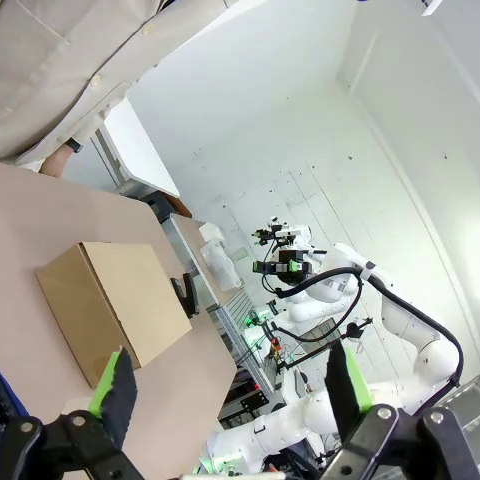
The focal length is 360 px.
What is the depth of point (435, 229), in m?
2.925
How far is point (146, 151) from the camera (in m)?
1.501
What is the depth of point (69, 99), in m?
0.521
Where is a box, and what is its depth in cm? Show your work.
Position in the image: (112, 311)
Edges: (83, 242), (144, 365)
Apparent span = sqrt((144 - 83)^2 + (365 - 242)^2) = 137 px
True span: about 18.0 cm
Distance from the camera = focal length * true span / apparent span = 360 * 18.0 / 137 = 47.3 cm
